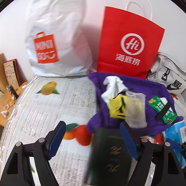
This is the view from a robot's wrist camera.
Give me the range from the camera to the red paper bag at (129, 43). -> 25.2 cm
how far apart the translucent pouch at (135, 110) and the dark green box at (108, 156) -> 14.5 cm
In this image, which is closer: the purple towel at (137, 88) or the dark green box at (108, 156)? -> The dark green box
